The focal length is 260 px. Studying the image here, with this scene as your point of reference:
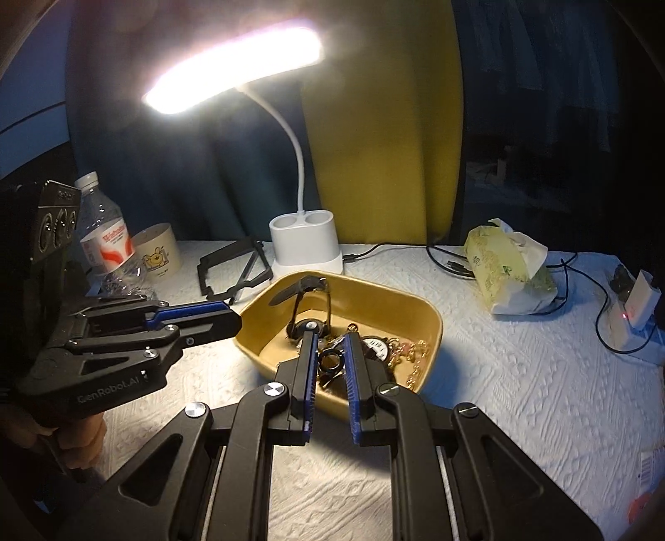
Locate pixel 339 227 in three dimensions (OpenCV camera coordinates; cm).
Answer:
(1.4, -7.8, 40.6)

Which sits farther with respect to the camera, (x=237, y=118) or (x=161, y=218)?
(x=161, y=218)

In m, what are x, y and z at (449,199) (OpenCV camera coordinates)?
(0.175, -0.113, 0.337)

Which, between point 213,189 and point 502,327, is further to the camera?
point 213,189

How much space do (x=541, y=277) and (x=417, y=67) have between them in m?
0.278

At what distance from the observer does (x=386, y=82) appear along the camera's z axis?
9.18 inches

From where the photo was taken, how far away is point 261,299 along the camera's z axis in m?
0.240

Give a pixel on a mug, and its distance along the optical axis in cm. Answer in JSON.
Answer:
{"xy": [160, 250], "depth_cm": 36.8}

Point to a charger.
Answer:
(632, 316)

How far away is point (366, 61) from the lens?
22.1 cm

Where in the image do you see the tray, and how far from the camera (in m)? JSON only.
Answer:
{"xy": [416, 308], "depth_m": 0.213}

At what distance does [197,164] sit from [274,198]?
167 millimetres

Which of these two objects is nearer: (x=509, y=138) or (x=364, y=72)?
(x=364, y=72)

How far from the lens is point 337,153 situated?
0.327 m

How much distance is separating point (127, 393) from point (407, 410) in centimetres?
10.9

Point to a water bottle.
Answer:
[106, 233]

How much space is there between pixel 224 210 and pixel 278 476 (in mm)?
432

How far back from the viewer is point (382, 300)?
233 millimetres

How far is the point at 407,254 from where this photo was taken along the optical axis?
0.372 metres

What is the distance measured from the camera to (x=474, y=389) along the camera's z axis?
0.179 m

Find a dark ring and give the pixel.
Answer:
(331, 361)

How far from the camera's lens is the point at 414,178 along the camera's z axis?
0.314m
